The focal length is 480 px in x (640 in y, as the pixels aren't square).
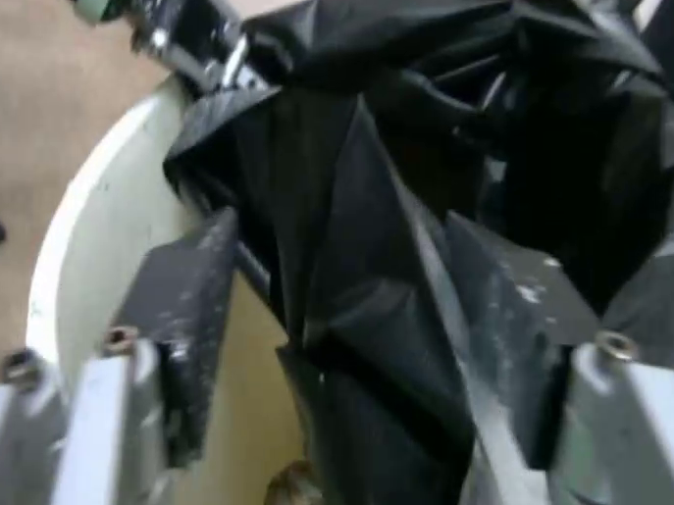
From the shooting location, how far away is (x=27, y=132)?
911mm

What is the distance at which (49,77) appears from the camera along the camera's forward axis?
1.063 meters

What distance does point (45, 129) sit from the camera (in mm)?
938

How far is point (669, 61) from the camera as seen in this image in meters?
0.406

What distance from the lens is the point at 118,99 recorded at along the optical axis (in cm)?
111.1
